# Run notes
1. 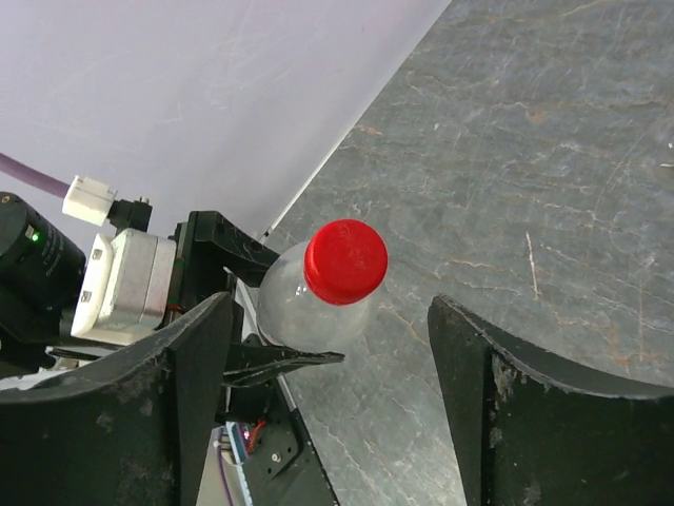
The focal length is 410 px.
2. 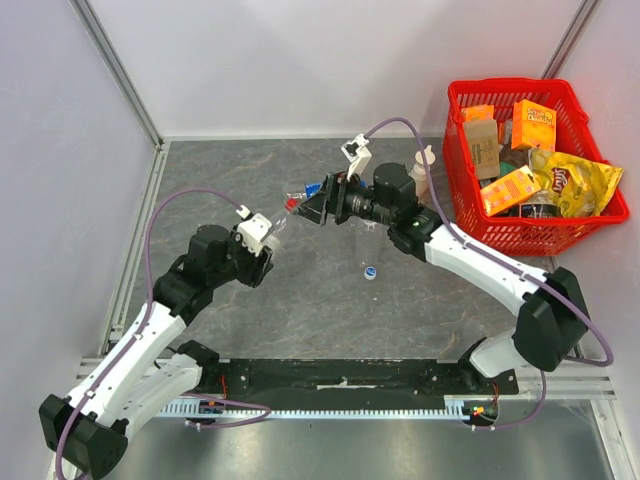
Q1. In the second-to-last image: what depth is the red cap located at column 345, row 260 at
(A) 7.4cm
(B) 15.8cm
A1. (B) 15.8cm

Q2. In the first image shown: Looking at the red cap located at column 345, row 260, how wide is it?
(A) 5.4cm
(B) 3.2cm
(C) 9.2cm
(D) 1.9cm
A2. (B) 3.2cm

